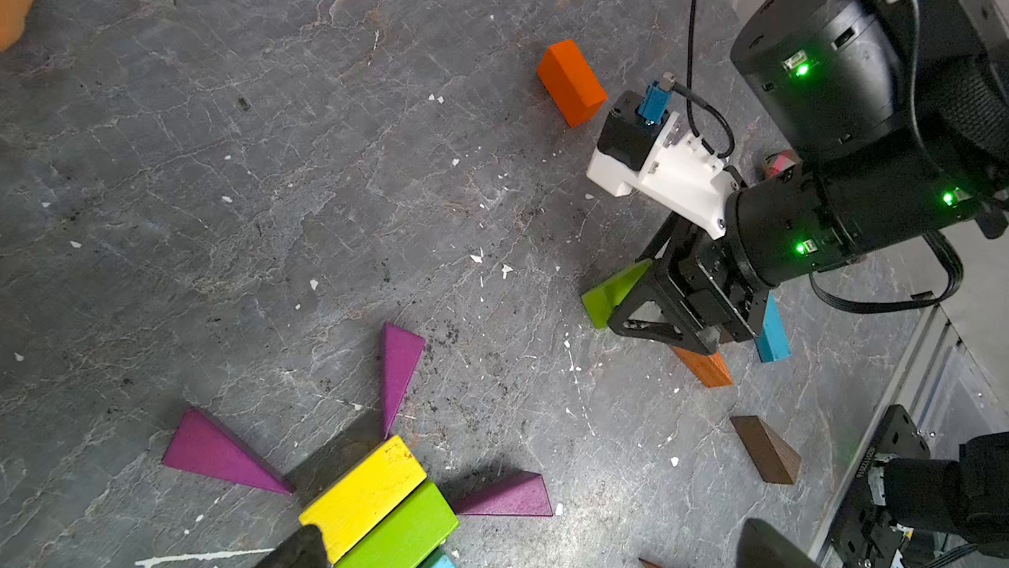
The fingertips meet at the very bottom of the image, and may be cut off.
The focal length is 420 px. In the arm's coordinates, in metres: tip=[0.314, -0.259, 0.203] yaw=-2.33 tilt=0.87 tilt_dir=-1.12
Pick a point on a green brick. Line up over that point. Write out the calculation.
Green brick: at (395, 543)
Where the gripper would land: (421, 503)
Offset right in the image ~ -0.013 m
Offset up in the image ~ -0.019 m
Image right, in the arm's axes = (cos(yaw), sin(yaw)) = (cos(-2.33), sin(-2.33)) = (-0.688, -0.725)
Image up, in the arm's axes = (-sin(yaw), cos(yaw)) = (0.725, -0.688)
Move = offset right * image right + offset up * image up = -0.013 * (-0.688, -0.725) + (-0.019) * (0.725, -0.688) = (-0.005, 0.022) m
New position = tip + move = (0.314, -0.259) + (-0.005, 0.022) = (0.309, -0.237) m
Length of the move = sqrt((-0.005)**2 + 0.022**2) = 0.023 m
Lined up before the move (within 0.02 m)? 0.023 >= 0.02, so no
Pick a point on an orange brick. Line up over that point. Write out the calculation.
Orange brick: at (569, 82)
Where the gripper would land: (421, 503)
Offset right in the image ~ 0.097 m
Offset up in the image ~ 0.309 m
Image right, in the arm's axes = (cos(yaw), sin(yaw)) = (cos(-2.33), sin(-2.33)) = (-0.688, -0.725)
Image up, in the arm's axes = (-sin(yaw), cos(yaw)) = (0.725, -0.688)
Move = offset right * image right + offset up * image up = 0.097 * (-0.688, -0.725) + 0.309 * (0.725, -0.688) = (0.157, -0.283) m
New position = tip + move = (0.314, -0.259) + (0.157, -0.283) = (0.471, -0.542) m
Length of the move = sqrt(0.157**2 + (-0.283)**2) = 0.324 m
Lined up before the move (within 0.02 m)? 0.324 >= 0.02, so no
